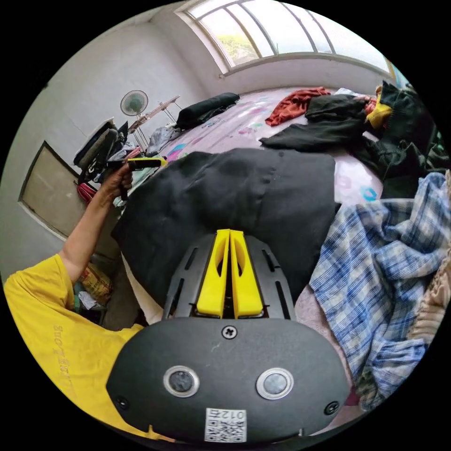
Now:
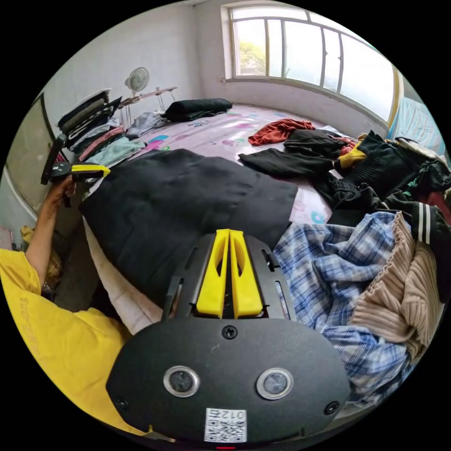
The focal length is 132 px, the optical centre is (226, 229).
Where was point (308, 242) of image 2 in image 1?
[365, 229]
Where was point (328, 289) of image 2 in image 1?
[391, 291]
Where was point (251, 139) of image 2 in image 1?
[268, 120]
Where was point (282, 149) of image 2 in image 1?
[304, 122]
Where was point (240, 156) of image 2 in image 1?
[262, 140]
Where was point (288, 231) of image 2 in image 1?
[339, 218]
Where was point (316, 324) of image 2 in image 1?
[373, 339]
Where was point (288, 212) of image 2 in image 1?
[330, 191]
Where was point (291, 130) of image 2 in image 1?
[307, 101]
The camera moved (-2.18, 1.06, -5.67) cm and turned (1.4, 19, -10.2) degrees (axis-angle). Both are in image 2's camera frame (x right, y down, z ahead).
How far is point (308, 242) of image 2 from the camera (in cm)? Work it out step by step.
Match in image 1: (365, 229)
Lens distortion: too large to triangulate
Estimated depth ~ 27.7 cm
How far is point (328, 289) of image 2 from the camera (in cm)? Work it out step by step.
Match in image 1: (391, 291)
Lens distortion: too large to triangulate
Estimated depth ~ 20.4 cm
